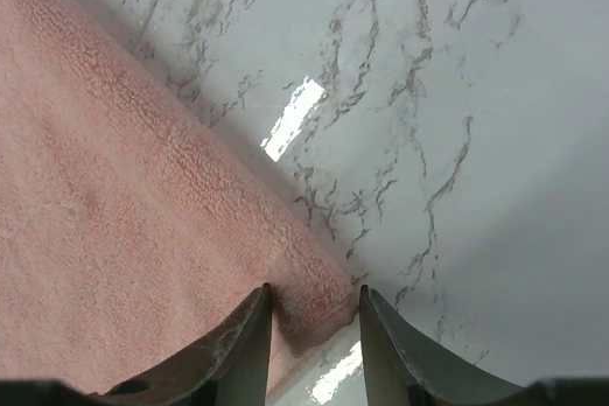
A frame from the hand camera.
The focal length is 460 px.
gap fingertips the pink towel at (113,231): 3.2in
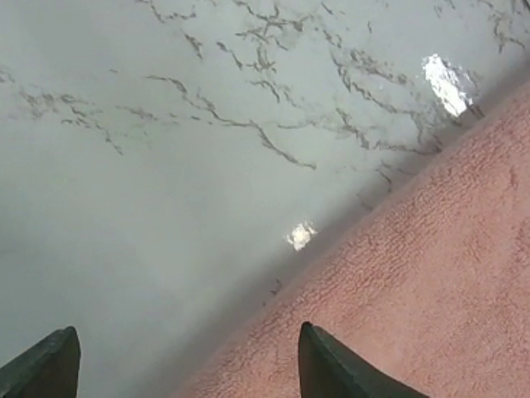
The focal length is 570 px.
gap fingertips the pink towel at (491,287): 5.3in
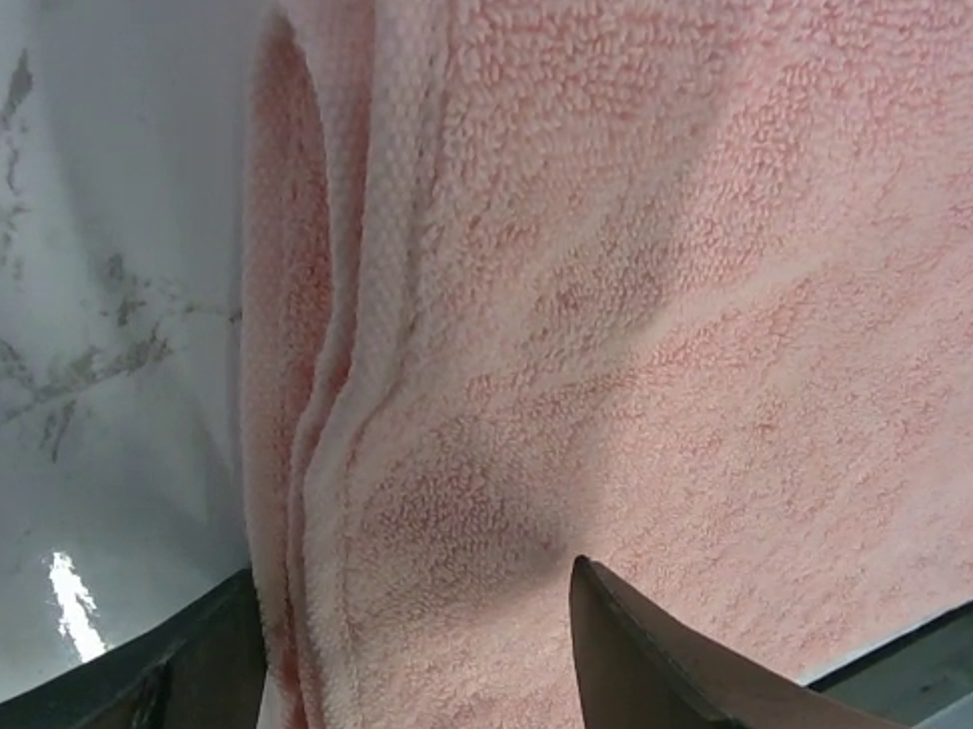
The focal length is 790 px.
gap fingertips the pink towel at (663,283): 2.7in
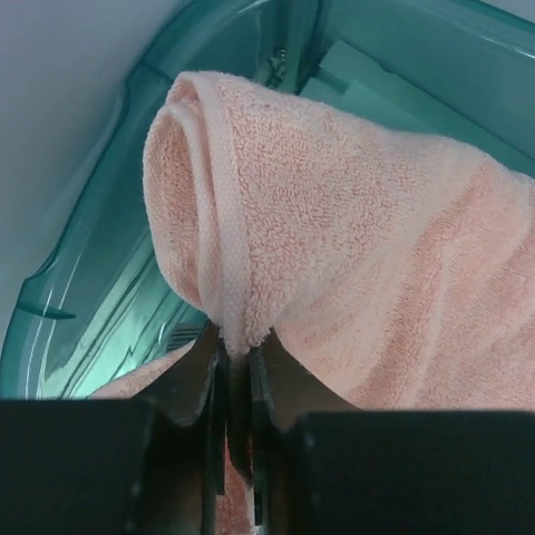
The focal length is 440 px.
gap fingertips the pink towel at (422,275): 3.6in
